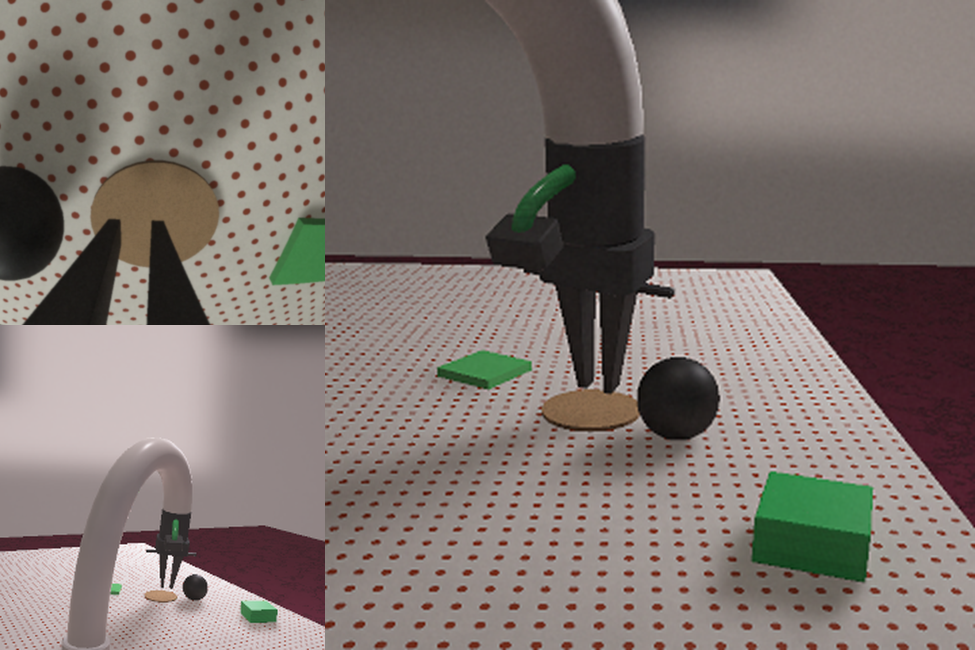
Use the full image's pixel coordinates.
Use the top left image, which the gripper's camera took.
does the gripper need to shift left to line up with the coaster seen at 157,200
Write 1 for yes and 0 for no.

0

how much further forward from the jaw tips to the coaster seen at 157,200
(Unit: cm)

2.3 cm or so.

